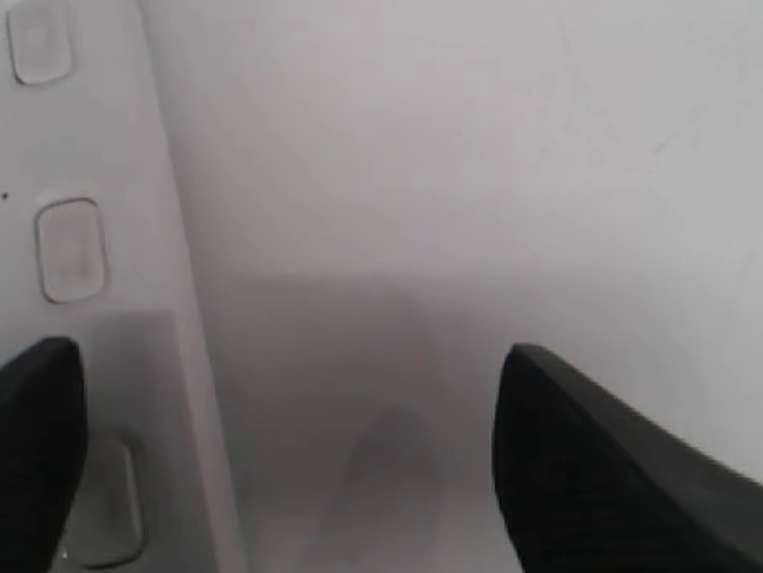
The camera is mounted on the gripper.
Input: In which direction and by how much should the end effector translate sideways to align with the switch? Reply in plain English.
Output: Just about 27 millimeters to the left.
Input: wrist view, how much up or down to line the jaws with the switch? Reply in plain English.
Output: It's 7 millimeters down.
